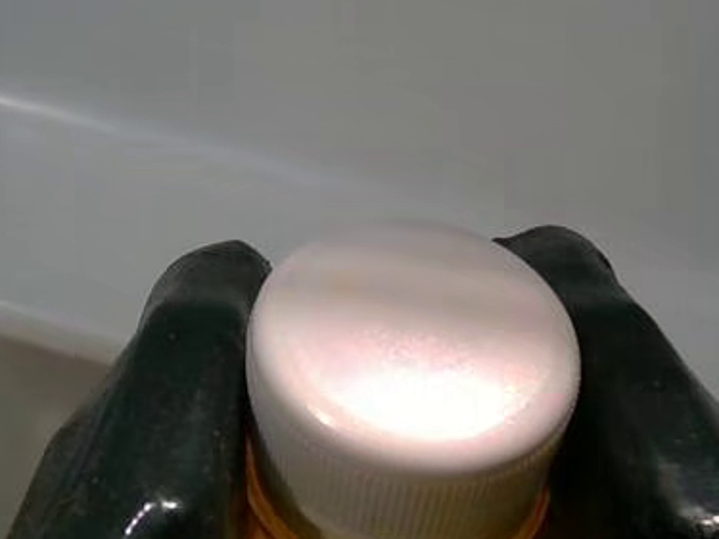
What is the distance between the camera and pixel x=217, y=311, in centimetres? About 7.0 cm.
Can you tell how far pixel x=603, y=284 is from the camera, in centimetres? About 8.0 cm.
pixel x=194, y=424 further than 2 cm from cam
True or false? True.
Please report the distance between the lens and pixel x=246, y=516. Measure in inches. About 2.7 in.
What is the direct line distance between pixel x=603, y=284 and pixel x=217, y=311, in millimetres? About 39 mm.
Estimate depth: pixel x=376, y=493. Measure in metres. About 0.062 m.
